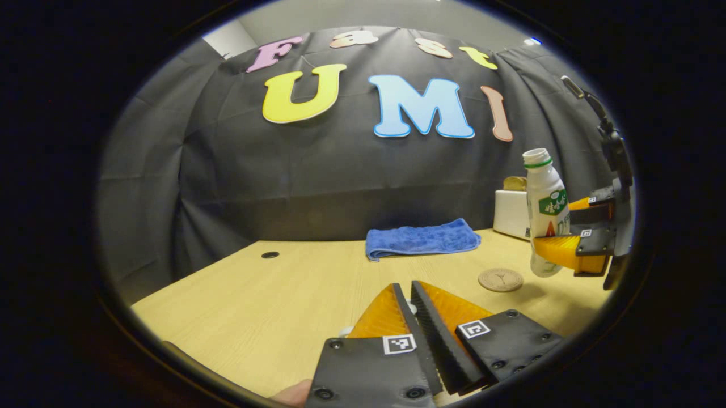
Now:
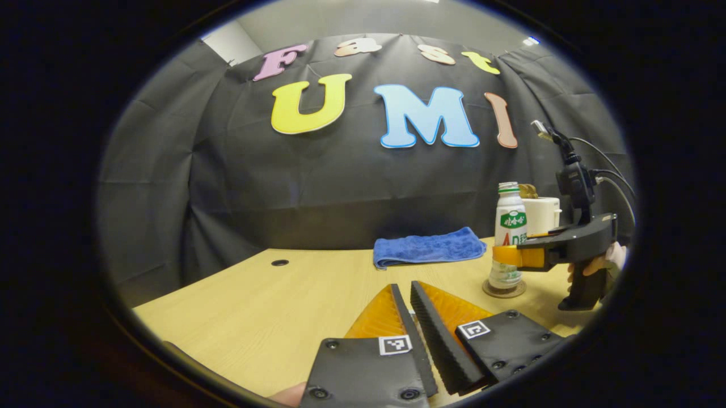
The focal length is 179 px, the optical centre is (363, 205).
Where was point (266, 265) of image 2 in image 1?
[256, 258]
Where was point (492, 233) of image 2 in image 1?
[489, 225]
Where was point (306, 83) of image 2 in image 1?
[299, 73]
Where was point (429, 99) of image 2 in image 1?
[424, 90]
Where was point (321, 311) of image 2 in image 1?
[313, 305]
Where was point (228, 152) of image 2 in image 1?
[218, 142]
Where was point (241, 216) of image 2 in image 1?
[231, 207]
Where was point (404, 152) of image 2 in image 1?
[398, 141]
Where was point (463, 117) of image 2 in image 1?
[458, 108]
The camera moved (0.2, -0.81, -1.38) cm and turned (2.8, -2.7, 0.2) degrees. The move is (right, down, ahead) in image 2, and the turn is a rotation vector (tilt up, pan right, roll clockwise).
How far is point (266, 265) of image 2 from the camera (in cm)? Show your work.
Same point in image 1: (256, 258)
Lens distortion: too large to triangulate
Depth: about 47.9 cm
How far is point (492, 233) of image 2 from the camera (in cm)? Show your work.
Same point in image 1: (489, 225)
Lens distortion: too large to triangulate
Depth: about 58.0 cm
